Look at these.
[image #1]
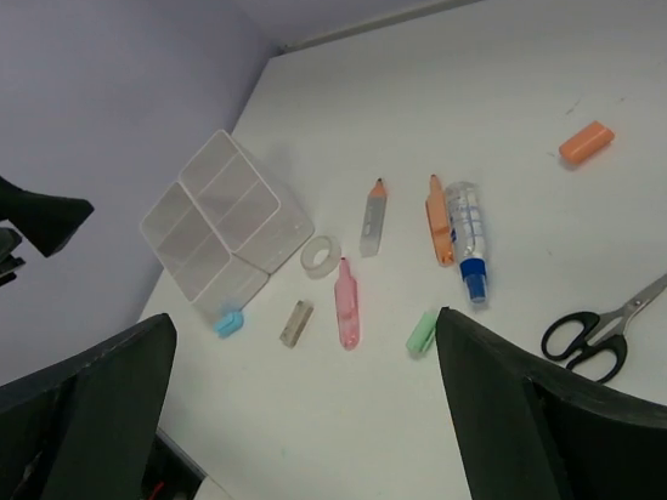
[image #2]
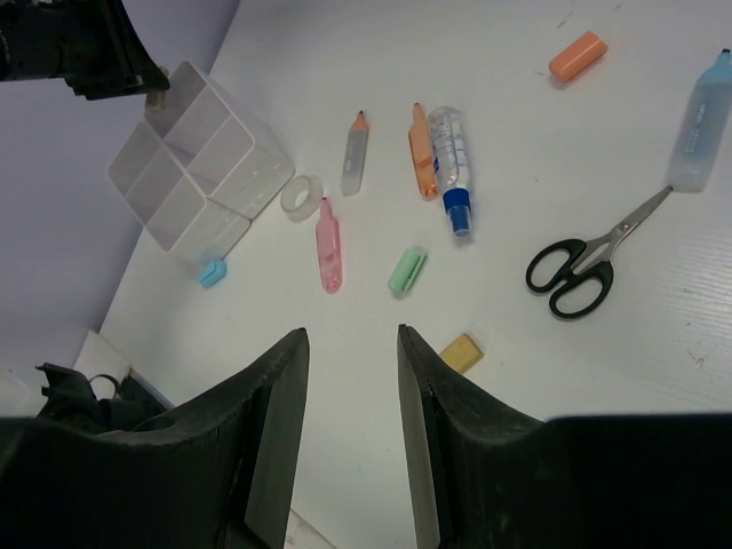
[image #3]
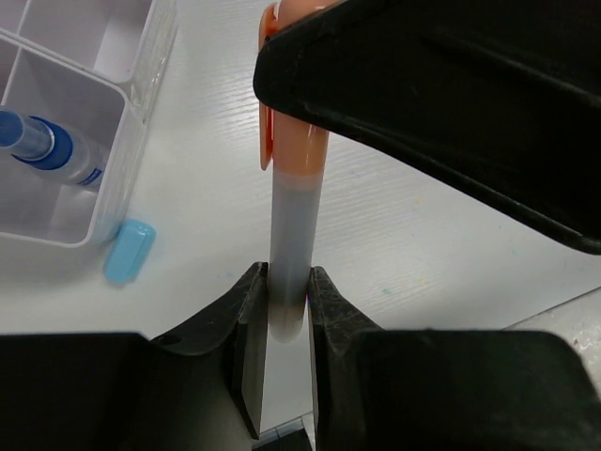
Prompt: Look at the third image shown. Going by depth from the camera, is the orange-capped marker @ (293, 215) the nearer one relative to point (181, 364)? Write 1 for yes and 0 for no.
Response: 0

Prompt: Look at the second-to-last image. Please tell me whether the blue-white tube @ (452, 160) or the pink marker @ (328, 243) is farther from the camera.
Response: I'd go with the pink marker.

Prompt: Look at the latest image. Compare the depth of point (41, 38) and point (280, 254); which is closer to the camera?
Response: Point (280, 254) sits closer.

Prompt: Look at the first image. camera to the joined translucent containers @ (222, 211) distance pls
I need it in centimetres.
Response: Somewhere near 67.7 cm.

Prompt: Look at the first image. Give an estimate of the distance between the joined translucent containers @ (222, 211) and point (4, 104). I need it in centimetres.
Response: Best guess: 37.7 cm.

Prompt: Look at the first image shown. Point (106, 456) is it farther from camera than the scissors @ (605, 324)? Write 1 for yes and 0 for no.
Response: 0

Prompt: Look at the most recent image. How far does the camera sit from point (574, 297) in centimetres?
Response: Approximately 37.1 cm.

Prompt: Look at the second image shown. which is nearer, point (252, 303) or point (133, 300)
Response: That would be point (252, 303).

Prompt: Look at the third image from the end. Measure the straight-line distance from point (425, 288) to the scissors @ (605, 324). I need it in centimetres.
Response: Around 17.0 cm.

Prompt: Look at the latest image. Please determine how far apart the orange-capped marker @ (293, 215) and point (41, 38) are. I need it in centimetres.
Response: Around 18.7 cm, point to point.

